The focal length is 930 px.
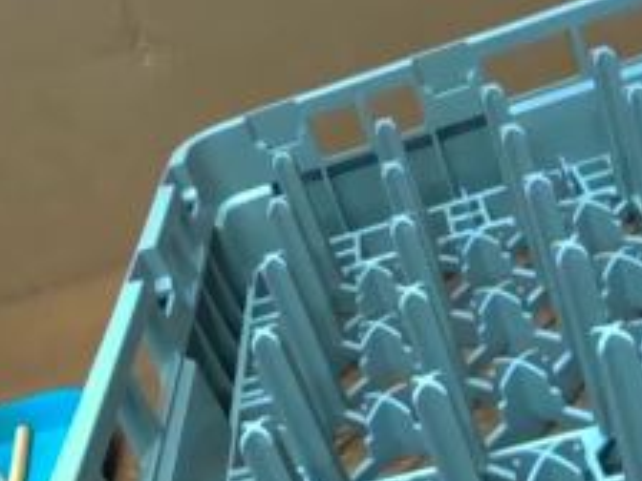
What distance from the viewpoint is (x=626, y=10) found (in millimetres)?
468

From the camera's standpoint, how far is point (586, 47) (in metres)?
0.48

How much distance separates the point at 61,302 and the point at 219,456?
295 mm

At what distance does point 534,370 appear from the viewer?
0.37 meters

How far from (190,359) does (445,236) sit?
16.8 cm

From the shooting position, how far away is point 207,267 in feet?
1.52

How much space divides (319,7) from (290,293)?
0.23 meters

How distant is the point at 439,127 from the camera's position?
50.1 centimetres

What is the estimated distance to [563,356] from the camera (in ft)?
1.30

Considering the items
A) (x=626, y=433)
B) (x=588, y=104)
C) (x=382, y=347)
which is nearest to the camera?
(x=626, y=433)

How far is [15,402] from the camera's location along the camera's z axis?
50.0cm

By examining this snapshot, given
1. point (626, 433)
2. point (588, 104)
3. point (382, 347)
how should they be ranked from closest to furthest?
point (626, 433)
point (382, 347)
point (588, 104)

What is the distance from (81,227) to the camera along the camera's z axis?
25.48 inches

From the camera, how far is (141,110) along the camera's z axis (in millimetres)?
604

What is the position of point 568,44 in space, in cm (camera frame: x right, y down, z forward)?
(13.9, -11.1, 52.9)

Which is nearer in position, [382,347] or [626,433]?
[626,433]

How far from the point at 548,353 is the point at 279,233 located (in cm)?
14.5

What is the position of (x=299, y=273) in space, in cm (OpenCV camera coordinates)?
(-1.1, 1.6, 46.8)

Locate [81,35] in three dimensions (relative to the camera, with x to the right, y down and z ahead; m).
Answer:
(-0.152, -0.130, 0.584)

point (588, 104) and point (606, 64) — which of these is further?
point (588, 104)

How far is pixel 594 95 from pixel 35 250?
1.296ft

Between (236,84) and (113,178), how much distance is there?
0.361ft
